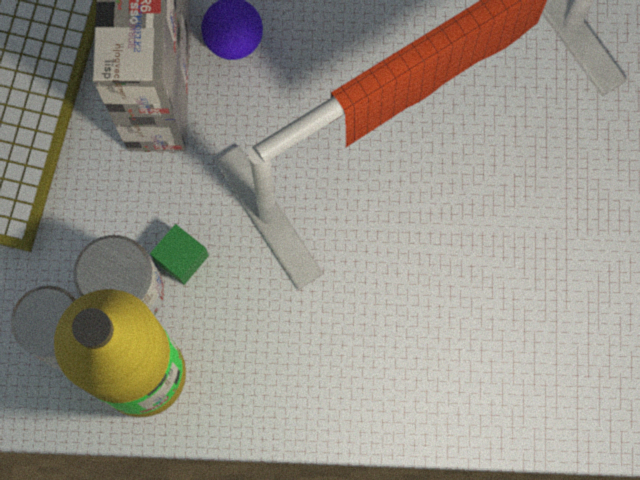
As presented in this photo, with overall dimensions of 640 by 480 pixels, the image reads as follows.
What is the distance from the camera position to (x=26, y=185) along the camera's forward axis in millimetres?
1358

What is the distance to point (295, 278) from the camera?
52.80 inches

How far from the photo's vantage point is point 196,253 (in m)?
1.318

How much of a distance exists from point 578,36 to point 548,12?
4.1 centimetres

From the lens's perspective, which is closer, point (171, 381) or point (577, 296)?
point (171, 381)

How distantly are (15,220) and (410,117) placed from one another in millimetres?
419

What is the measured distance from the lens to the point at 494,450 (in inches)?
51.86

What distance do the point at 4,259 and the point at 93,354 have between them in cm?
34.2

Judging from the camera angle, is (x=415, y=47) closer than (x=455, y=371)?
Yes

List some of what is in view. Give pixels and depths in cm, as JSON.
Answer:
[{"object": "bottle", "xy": [119, 353], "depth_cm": 106.3}, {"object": "can", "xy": [119, 270], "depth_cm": 124.2}]

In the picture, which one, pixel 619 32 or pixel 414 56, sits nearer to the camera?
pixel 414 56

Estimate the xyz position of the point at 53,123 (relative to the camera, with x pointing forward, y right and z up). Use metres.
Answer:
(1.369, -0.274, 0.120)

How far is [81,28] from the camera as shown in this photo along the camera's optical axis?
4.565 ft

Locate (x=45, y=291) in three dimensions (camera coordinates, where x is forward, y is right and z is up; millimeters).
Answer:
(1226, -252, -47)

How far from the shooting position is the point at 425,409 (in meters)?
1.326

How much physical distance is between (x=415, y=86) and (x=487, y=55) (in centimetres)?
9.3

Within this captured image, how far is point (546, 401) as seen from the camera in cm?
132.8

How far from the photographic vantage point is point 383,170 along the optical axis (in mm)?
1378
